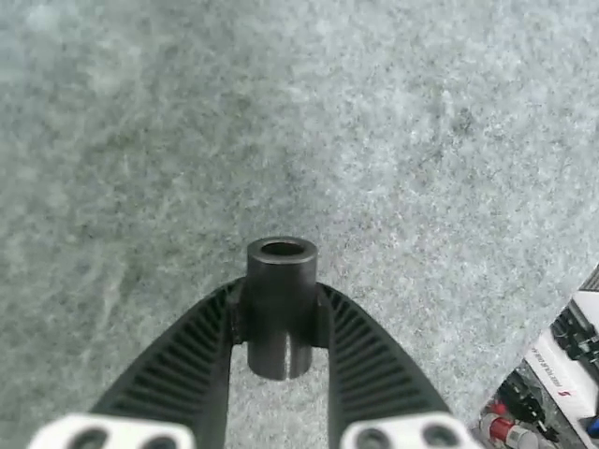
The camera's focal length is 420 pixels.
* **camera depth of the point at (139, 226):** 0.138 m
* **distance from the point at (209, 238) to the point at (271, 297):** 0.044 m
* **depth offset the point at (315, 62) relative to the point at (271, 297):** 0.050 m
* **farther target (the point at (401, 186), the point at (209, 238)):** the point at (401, 186)
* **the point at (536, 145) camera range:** 0.199 m
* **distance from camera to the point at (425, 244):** 0.175 m
